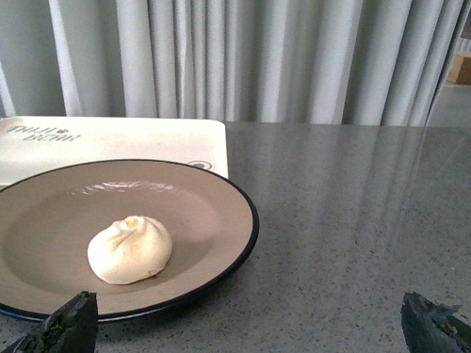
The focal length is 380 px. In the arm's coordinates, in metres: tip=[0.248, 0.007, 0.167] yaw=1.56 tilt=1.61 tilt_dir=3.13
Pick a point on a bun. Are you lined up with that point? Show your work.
Bun: at (130, 248)
Going straight down, the gripper lands: below the picture
Error right in the picture ≈ -0.063 m
Error up in the picture ≈ 0.130 m
Picture right, in the arm's axes = (cos(yaw), sin(yaw)) = (cos(1.56), sin(1.56)) = (0.011, 1.000)
Picture up, in the arm's axes = (-sin(yaw), cos(yaw)) = (-1.000, 0.011)
Move = error right × picture right + error up × picture up = -0.063 × (0.011, 1.000) + 0.130 × (-1.000, 0.011) = (-0.131, -0.062) m
Target = tip + move = (0.248, 0.007) + (-0.131, -0.062) = (0.117, -0.055) m
Length of the move = √((-0.131)² + (-0.062)²) = 0.145 m
Lined up (within 0.02 m)? 0.145 ≥ 0.02, so no
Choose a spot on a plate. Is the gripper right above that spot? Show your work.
Plate: at (23, 243)
Going straight down, the gripper lands: below the picture
Error right in the picture ≈ -0.158 m
Error up in the picture ≈ 0.169 m
Picture right, in the arm's axes = (cos(yaw), sin(yaw)) = (cos(1.56), sin(1.56)) = (0.011, 1.000)
Picture up, in the arm's axes = (-sin(yaw), cos(yaw)) = (-1.000, 0.011)
Move = error right × picture right + error up × picture up = -0.158 × (0.011, 1.000) + 0.169 × (-1.000, 0.011) = (-0.171, -0.156) m
Target = tip + move = (0.248, 0.007) + (-0.171, -0.156) = (0.077, -0.149) m
Length of the move = √((-0.171)² + (-0.156)²) = 0.231 m
Lined up (within 0.02 m)? 0.231 ≥ 0.02, so no
